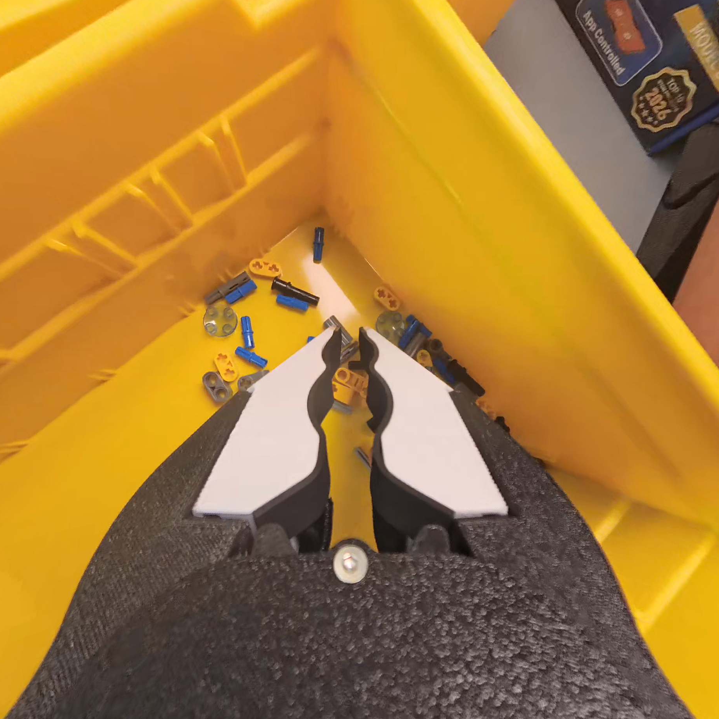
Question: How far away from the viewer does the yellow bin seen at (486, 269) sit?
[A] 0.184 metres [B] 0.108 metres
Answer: B

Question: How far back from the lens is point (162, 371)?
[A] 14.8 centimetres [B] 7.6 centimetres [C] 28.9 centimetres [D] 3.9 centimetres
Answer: A

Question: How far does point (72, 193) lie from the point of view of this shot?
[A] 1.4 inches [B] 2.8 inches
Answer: B

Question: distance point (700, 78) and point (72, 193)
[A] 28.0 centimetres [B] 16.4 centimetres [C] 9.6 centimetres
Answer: A

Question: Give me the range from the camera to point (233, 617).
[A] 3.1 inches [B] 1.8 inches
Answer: B

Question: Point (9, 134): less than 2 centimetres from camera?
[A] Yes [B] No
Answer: B

